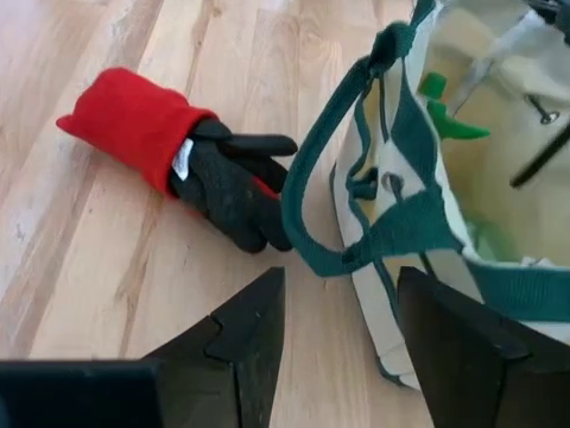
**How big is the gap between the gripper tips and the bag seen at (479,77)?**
About 8.1 inches

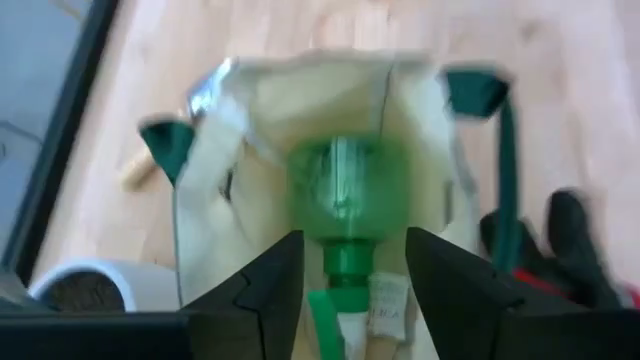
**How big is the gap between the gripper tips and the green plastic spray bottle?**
About 4.2 inches

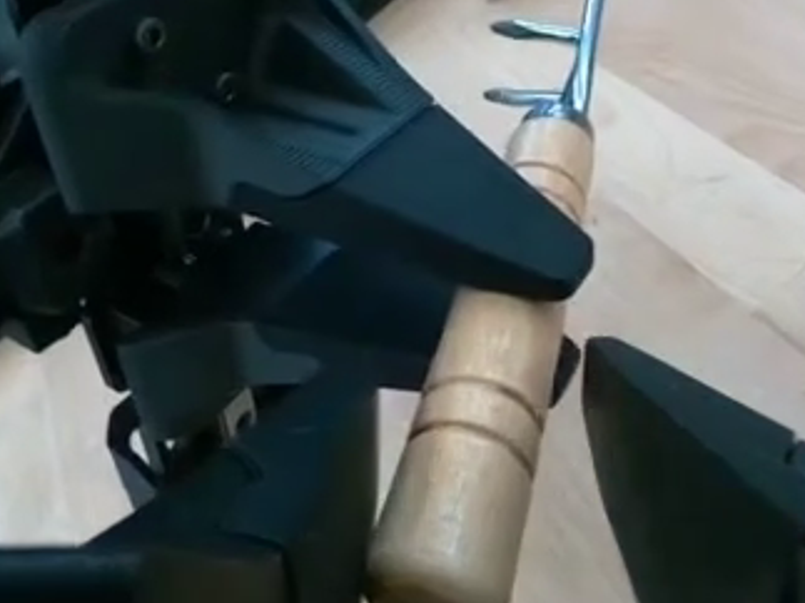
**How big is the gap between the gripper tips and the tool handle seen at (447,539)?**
About 1.2 inches

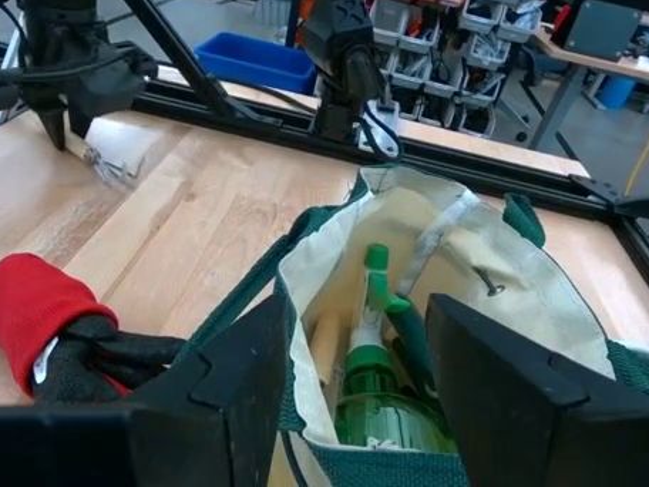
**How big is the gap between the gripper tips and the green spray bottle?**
About 5.7 inches

